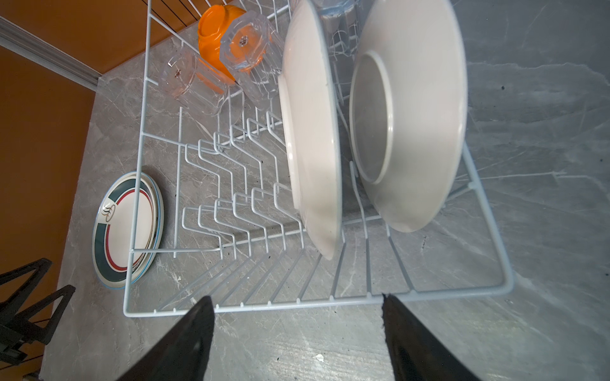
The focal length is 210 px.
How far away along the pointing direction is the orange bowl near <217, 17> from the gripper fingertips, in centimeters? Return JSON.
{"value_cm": 33.2}

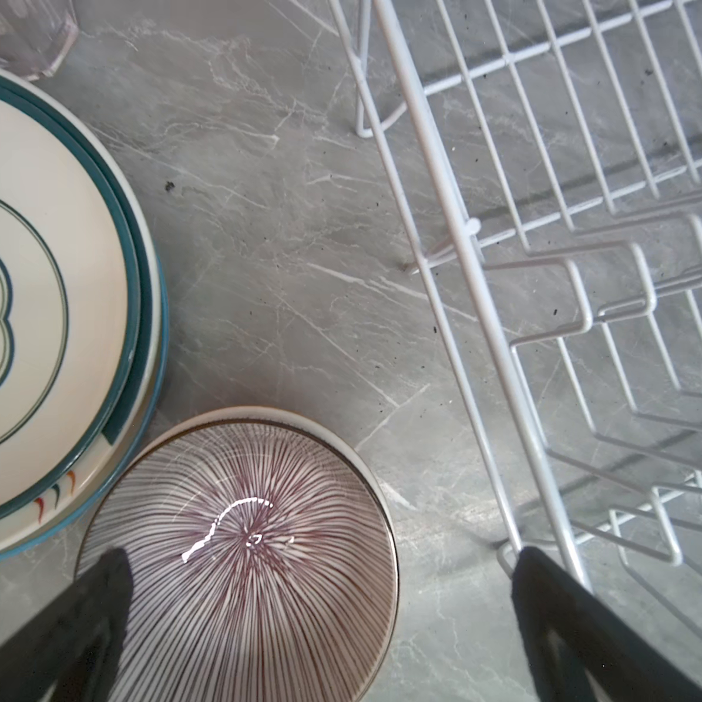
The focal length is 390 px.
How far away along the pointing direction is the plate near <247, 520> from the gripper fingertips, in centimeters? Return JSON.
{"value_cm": 5.7}

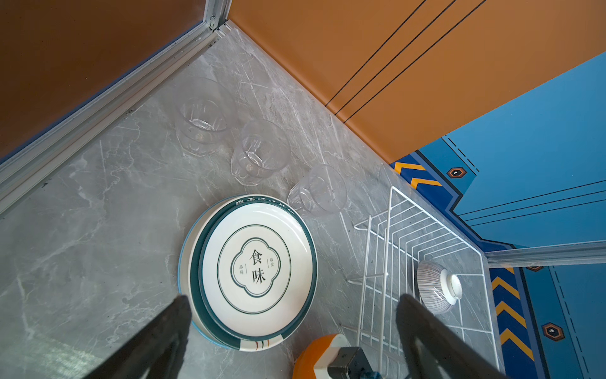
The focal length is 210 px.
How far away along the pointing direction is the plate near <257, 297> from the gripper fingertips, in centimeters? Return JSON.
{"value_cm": 14.5}

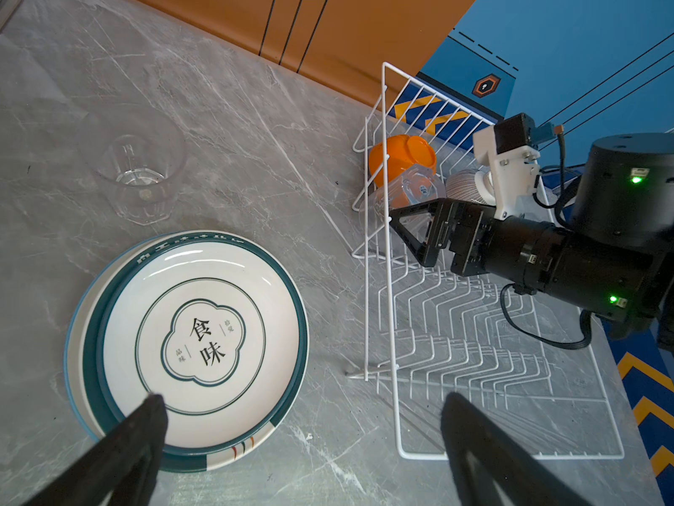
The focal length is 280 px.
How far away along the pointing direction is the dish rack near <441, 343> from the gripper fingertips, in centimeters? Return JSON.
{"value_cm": 25.4}

